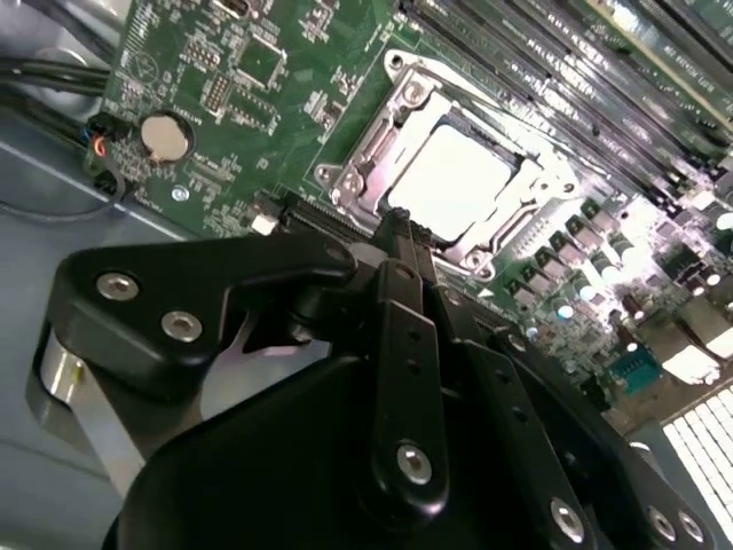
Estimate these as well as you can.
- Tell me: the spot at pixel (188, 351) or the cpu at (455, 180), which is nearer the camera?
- the spot at pixel (188, 351)
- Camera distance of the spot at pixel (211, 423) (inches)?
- 2.5 inches
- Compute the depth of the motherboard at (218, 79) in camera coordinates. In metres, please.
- 0.185 metres
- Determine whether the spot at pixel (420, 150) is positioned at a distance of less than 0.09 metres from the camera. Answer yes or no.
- no
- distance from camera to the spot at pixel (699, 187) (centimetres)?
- 18.4 centimetres
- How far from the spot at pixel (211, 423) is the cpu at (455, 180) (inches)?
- 6.1 inches
